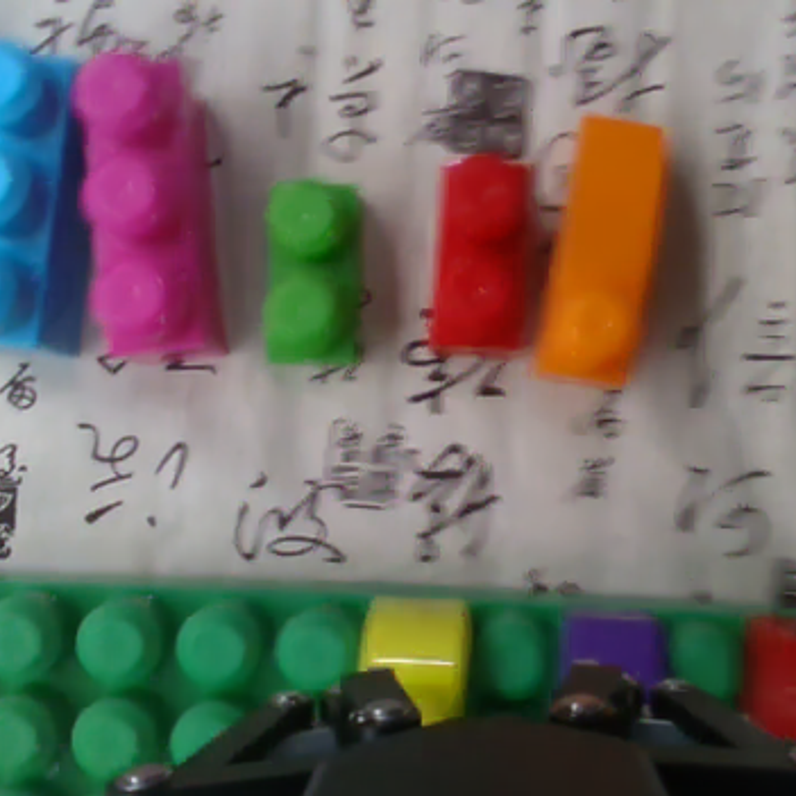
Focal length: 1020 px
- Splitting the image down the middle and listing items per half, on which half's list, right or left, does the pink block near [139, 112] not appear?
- right
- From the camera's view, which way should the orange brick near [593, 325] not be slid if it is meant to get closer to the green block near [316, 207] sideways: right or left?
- right
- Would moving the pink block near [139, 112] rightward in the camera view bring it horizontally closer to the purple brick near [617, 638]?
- yes
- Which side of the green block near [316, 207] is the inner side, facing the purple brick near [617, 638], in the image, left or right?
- right
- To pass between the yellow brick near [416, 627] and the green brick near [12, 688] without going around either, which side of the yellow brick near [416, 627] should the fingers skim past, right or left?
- left
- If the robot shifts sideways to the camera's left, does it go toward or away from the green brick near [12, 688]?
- toward
